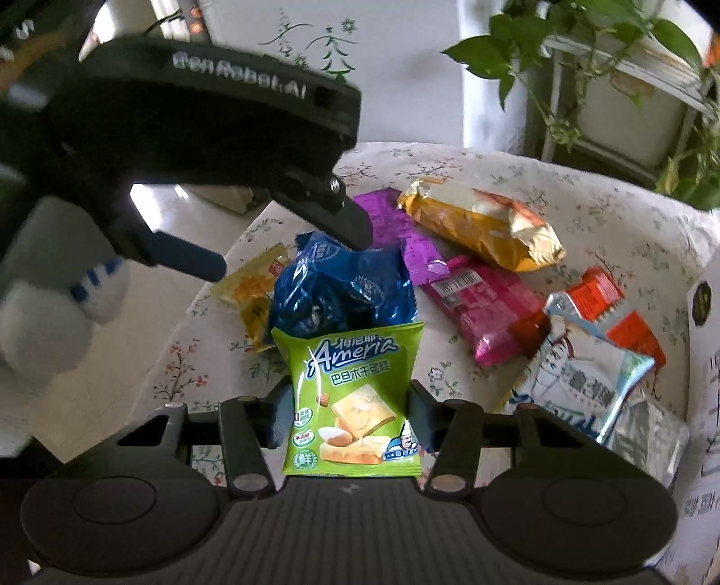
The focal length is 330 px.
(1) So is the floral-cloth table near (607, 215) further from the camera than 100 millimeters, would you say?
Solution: Yes.
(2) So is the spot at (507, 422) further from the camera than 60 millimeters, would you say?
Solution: Yes.
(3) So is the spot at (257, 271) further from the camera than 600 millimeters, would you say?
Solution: No.
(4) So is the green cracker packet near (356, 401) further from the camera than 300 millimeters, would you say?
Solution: No.
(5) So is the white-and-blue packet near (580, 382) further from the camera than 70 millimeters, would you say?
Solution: Yes.
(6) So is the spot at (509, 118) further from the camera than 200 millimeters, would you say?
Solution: Yes.
